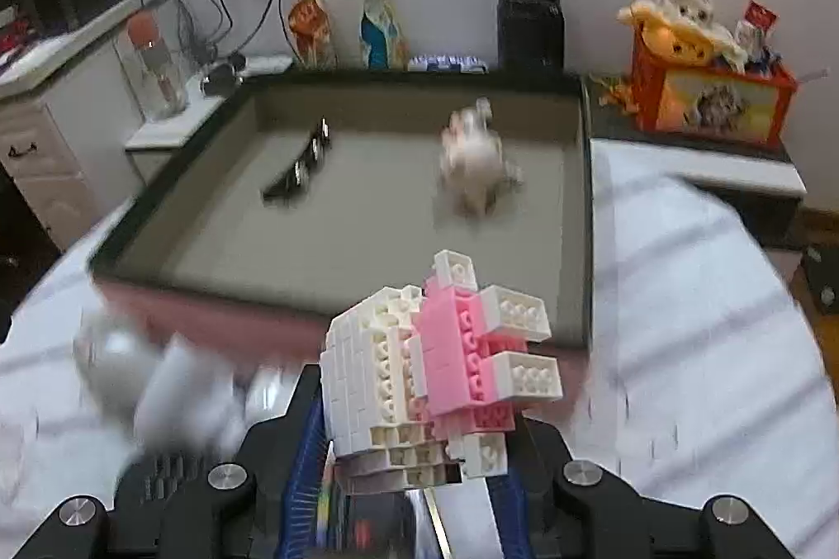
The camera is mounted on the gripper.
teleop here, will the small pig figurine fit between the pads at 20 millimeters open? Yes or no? no
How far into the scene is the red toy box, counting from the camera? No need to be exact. about 812 millimeters
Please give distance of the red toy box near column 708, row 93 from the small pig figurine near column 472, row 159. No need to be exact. about 779 millimeters
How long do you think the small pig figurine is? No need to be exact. about 67 millimeters
